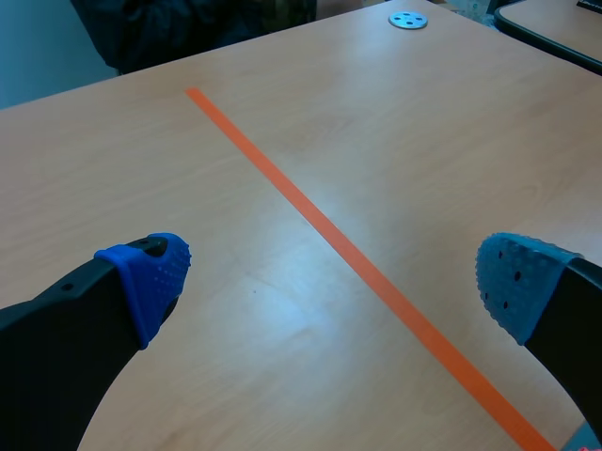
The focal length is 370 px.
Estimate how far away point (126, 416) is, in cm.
27.1
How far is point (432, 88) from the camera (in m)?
0.58
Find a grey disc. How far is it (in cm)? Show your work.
Location: (404, 19)
Edge pixels: (388, 20), (427, 20)
Apparent span = 427 − 388 = 39 px
True span ≈ 7.9 cm
Depth = focal length × true span / apparent span = 370 × 7.9 / 39 = 74.9 cm
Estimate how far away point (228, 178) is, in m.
0.43
